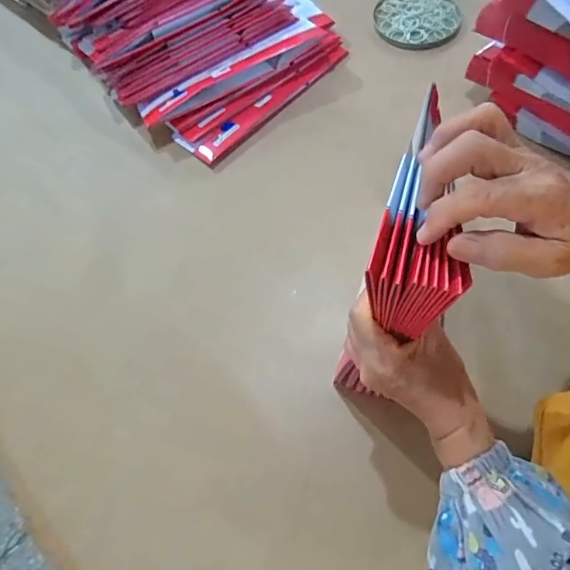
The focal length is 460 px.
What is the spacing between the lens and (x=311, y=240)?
688 mm

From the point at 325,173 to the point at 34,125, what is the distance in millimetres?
550

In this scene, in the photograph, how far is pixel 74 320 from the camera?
27.53 inches

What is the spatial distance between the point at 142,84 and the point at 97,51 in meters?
0.13

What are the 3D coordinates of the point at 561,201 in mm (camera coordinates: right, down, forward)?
(150, -45, 233)

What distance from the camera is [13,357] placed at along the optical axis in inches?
25.55

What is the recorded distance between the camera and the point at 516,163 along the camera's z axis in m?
0.24

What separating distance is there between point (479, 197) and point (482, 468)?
0.20 metres

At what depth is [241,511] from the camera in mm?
583

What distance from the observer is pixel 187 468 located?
0.61 meters

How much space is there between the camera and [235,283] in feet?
2.32

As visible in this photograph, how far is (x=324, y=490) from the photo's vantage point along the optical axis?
601 millimetres

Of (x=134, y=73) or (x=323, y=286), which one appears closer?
(x=323, y=286)

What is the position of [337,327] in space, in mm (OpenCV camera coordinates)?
(78, 60, 680)

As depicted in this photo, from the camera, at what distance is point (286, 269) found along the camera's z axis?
69.5 cm

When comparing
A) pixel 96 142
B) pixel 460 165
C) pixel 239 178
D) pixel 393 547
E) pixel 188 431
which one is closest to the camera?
pixel 460 165

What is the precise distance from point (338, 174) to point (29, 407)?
51.1 cm

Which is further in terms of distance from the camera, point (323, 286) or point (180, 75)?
point (180, 75)

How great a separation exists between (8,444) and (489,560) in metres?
0.54

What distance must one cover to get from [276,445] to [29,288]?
0.42 m

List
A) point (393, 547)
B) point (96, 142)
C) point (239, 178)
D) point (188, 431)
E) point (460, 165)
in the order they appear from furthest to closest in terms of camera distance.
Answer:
point (96, 142) → point (239, 178) → point (188, 431) → point (393, 547) → point (460, 165)

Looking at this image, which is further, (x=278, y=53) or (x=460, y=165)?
(x=278, y=53)

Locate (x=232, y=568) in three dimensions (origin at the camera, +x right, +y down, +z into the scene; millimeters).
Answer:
(-53, 303, 544)
